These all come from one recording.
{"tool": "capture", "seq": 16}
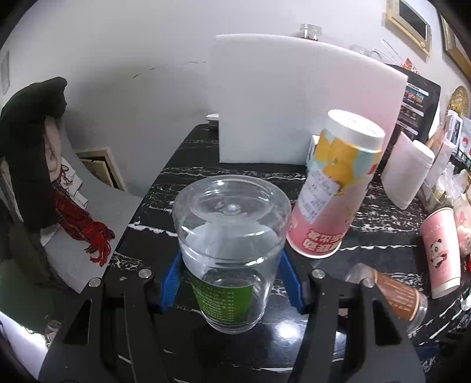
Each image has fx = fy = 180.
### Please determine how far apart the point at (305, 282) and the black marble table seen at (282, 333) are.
5.1 inches

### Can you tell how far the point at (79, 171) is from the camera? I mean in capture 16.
22.4 inches

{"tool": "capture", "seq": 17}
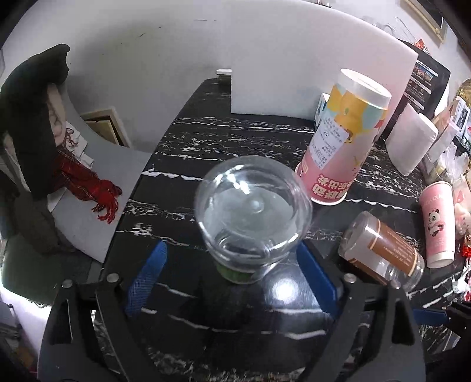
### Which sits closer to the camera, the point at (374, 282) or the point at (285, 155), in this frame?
The point at (374, 282)

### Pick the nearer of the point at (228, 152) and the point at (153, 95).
The point at (228, 152)

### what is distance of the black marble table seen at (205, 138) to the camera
12.3 inches

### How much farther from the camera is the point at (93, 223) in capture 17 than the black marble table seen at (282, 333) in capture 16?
14.4 inches

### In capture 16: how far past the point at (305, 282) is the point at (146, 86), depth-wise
16.3 inches

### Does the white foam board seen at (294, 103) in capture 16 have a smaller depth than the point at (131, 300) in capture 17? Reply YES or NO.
NO

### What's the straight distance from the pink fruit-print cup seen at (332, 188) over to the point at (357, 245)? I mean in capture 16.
5.6 inches

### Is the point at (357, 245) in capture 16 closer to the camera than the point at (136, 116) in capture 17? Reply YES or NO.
YES

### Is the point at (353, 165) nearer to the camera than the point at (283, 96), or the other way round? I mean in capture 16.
The point at (353, 165)

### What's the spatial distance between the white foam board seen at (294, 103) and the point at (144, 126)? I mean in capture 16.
21.2 inches

